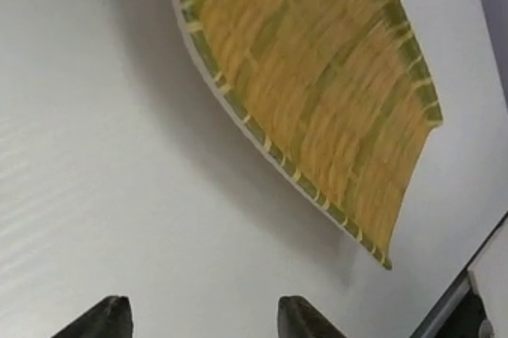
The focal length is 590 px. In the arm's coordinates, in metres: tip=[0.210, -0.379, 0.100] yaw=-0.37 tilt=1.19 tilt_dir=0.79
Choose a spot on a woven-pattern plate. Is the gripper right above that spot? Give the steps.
Woven-pattern plate: at (292, 15)
Going straight down, the gripper lands at: (35, 312)
Gap right in the image ≈ 0.138 m
Gap up in the image ≈ 0.162 m
Image right, in the arm's axes = (cos(yaw), sin(yaw)) = (cos(-0.37), sin(-0.37)) = (0.932, -0.362)
Image up, in the arm's axes = (-sin(yaw), cos(yaw)) = (0.362, 0.932)
Move = gap right × image right + gap up × image up = 0.138 × (0.932, -0.362) + 0.162 × (0.362, 0.932) = (0.187, 0.101) m
Target = tip + move = (0.210, -0.379) + (0.187, 0.101) = (0.397, -0.278) m
Distance to move = √(0.187² + 0.101²) = 0.213 m
Lined up (within 0.02 m)? 0.213 ≥ 0.02, so no
